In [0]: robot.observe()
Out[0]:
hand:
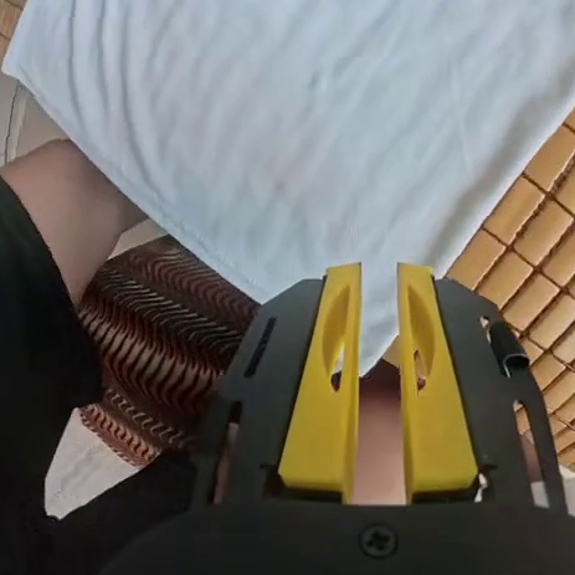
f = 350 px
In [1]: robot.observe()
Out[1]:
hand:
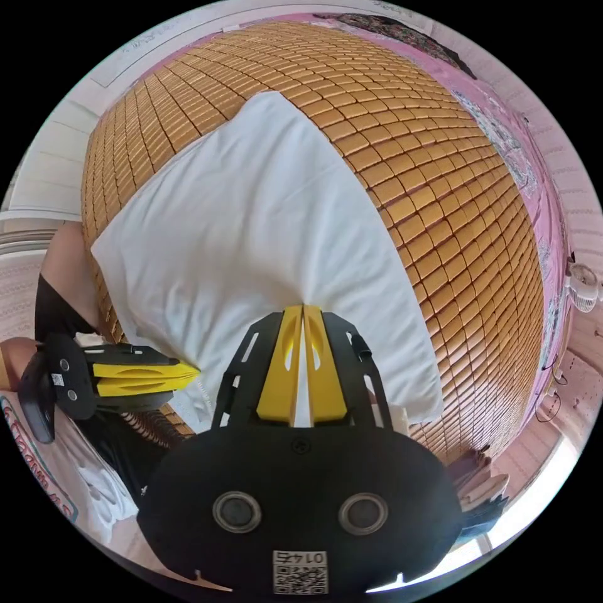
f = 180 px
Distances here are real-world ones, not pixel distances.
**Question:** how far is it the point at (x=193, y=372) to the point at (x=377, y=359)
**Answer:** 190 mm

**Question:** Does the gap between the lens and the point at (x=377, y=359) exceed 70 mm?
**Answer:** yes

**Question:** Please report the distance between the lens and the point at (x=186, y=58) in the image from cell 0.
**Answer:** 217 mm

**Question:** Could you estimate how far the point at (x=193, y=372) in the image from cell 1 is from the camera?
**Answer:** 159 mm

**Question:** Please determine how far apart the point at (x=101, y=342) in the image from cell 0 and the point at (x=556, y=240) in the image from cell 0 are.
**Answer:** 473 mm

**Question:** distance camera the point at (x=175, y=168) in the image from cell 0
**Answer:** 254 mm

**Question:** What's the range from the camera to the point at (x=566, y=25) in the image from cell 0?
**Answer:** 117 mm

